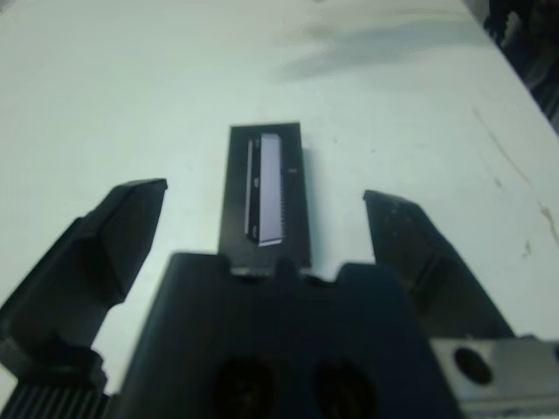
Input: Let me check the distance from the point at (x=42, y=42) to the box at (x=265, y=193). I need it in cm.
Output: Looks like 46.0 cm.
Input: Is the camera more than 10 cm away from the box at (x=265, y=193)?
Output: Yes.
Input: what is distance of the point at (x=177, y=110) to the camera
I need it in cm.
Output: Maybe 25.7 cm.
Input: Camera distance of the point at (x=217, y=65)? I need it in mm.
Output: Around 285 mm.
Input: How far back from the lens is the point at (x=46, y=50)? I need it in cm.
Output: 35.8 cm from the camera.
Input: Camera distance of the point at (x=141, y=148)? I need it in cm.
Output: Estimated at 23.8 cm.
